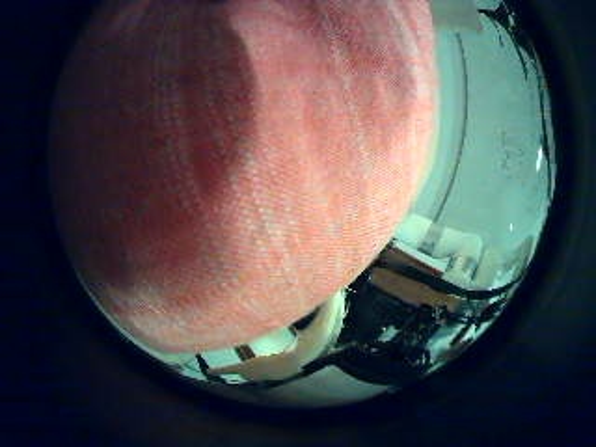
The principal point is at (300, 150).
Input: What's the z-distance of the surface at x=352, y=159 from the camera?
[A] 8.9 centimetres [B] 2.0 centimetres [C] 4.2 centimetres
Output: [A]
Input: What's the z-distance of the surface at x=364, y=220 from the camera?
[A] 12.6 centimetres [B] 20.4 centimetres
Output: [A]
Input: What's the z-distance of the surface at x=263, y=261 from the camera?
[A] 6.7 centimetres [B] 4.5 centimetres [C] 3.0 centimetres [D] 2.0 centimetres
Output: [A]
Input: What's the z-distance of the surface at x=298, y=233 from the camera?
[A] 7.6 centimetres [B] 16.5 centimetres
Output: [A]
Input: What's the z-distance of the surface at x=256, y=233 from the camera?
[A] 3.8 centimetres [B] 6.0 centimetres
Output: [B]
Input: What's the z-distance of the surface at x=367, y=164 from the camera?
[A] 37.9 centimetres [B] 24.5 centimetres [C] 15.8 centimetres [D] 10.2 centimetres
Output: [D]
